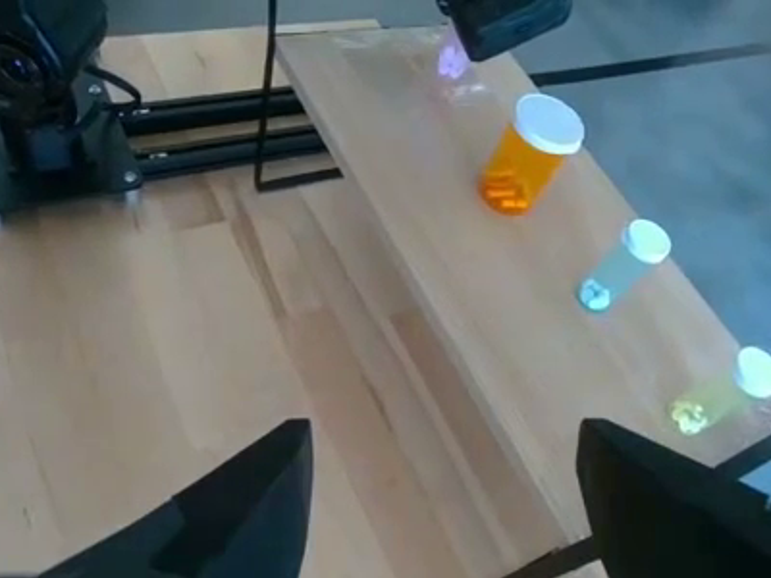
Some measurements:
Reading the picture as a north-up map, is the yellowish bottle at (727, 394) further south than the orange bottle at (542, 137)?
yes

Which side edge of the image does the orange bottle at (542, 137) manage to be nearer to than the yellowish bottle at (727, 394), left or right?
left

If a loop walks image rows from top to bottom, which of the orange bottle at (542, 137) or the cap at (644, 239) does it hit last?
the cap

